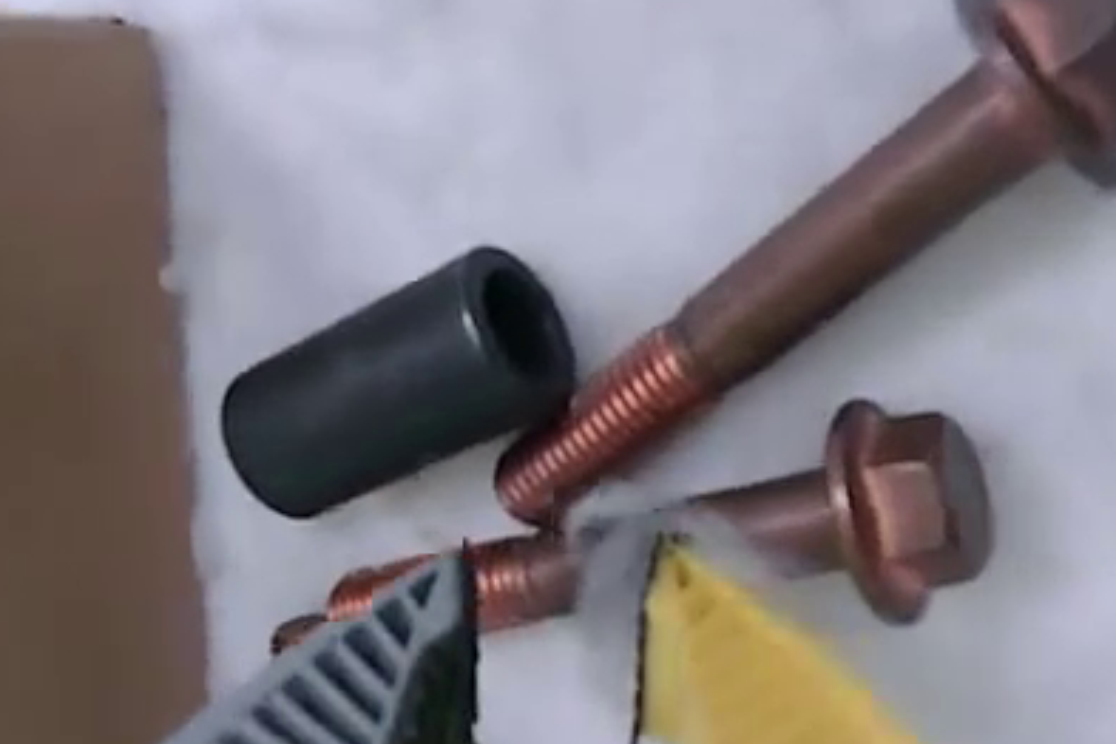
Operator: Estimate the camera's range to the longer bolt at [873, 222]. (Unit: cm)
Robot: 11.2
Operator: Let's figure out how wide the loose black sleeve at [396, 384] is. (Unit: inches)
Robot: 0.7
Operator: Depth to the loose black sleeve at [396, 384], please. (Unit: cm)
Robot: 13.2
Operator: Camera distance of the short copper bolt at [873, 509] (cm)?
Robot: 11.8
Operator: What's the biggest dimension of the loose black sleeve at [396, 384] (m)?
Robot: 0.041
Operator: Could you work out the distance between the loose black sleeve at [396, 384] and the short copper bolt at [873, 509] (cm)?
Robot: 4.9
